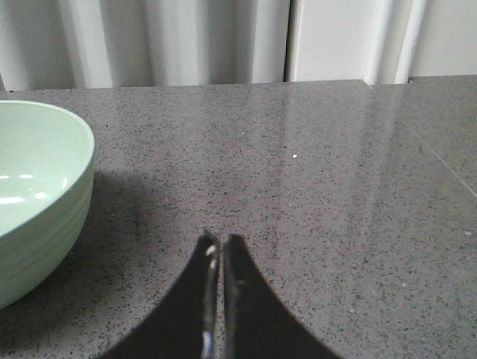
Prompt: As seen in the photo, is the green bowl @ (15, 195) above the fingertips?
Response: yes

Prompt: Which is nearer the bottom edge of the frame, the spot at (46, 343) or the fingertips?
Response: the spot at (46, 343)

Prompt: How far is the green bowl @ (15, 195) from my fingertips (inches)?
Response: about 12.1 in

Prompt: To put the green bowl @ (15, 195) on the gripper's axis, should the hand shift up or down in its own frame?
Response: down

